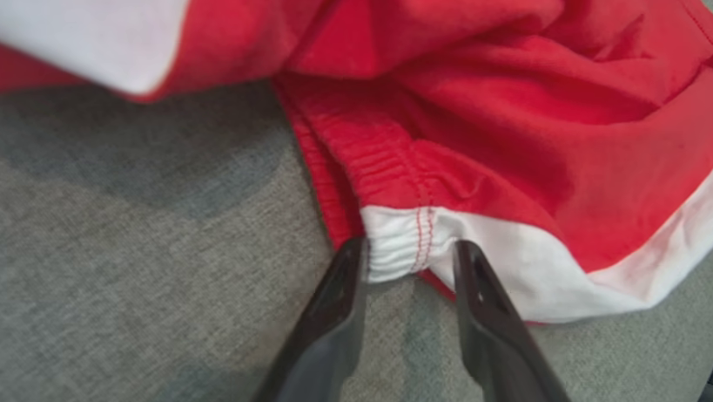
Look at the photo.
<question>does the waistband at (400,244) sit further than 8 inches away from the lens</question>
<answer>nope</answer>
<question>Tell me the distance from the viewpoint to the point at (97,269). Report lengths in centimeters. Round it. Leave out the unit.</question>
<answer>9</answer>
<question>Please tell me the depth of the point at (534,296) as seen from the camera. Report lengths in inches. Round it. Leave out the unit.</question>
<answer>4</answer>
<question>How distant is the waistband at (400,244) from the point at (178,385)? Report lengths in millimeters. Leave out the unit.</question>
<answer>59</answer>
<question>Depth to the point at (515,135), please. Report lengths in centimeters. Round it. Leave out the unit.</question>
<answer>11</answer>
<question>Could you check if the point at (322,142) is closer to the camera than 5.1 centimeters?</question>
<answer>nope</answer>
